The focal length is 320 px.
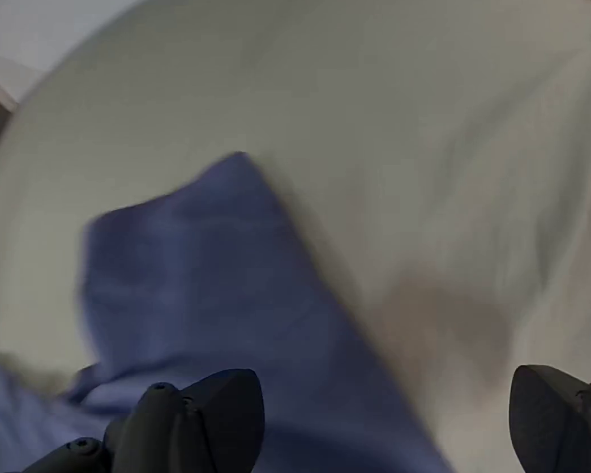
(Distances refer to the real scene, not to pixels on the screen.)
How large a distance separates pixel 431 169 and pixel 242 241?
0.104m

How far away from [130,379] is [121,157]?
190 mm

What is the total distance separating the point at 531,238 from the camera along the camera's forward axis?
11.9 cm

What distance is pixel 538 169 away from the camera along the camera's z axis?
5.08 inches

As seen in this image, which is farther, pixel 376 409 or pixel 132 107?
pixel 132 107

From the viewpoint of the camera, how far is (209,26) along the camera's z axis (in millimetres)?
336

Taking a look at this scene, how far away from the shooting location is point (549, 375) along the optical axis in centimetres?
7.3

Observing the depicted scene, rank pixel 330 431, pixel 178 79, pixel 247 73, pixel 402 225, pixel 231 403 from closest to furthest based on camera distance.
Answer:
1. pixel 231 403
2. pixel 330 431
3. pixel 402 225
4. pixel 247 73
5. pixel 178 79

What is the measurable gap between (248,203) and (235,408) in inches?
4.25

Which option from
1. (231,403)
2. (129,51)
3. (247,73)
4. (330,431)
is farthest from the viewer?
(129,51)

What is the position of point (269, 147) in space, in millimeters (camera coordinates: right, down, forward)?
(-18, -55, 199)

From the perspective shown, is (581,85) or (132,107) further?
(132,107)

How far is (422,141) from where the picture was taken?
16.1 cm

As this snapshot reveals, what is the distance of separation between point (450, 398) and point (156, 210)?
18.9 centimetres

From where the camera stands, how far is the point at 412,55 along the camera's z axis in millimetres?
195

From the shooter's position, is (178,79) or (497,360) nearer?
(497,360)

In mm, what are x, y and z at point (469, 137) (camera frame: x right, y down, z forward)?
(92, -55, 152)

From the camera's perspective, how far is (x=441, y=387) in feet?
0.363

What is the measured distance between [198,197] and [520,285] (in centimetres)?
17.5

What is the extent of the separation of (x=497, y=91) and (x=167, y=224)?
216mm

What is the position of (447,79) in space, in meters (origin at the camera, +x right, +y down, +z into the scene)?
(0.093, -0.103, 0.175)

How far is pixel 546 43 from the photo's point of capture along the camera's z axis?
16.1 centimetres

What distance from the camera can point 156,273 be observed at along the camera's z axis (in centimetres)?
17.9
